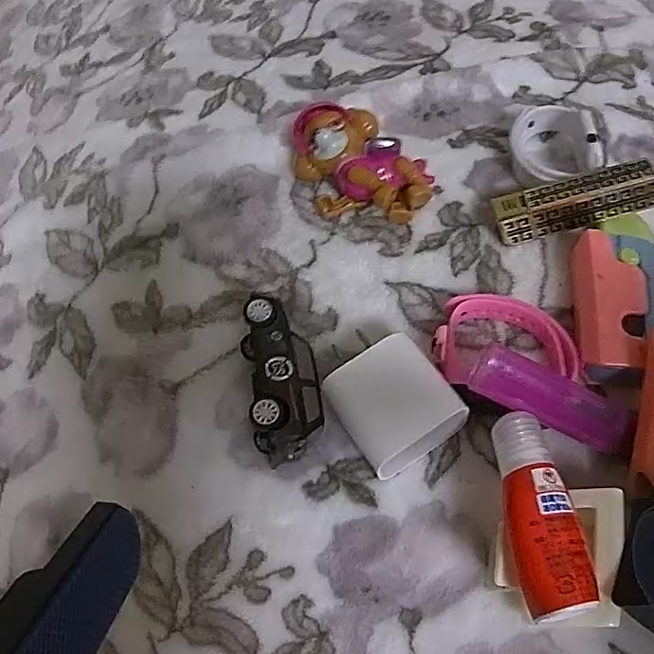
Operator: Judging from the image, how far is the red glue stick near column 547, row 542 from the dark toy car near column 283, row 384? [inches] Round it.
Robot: 4 in
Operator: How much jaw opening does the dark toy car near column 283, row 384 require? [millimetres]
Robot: 26 mm
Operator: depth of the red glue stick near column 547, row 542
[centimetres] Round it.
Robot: 17 cm
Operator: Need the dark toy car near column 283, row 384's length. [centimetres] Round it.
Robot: 7 cm
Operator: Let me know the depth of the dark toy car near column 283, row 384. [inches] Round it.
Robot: 9 in
